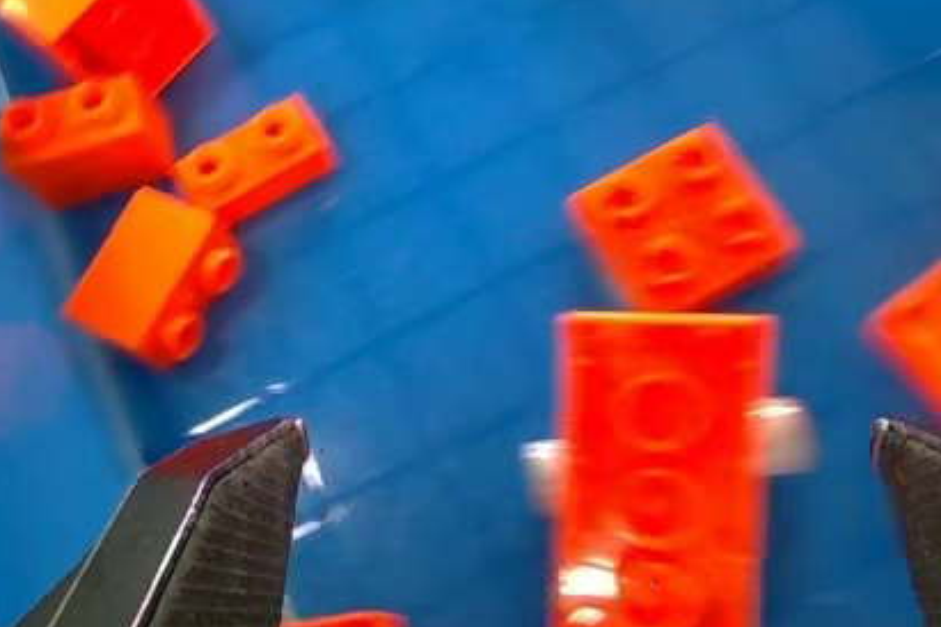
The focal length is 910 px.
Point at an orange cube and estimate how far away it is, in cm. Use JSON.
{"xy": [170, 255], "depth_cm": 17.8}
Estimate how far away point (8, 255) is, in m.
0.172
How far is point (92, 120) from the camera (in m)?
0.184
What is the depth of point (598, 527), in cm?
14.8
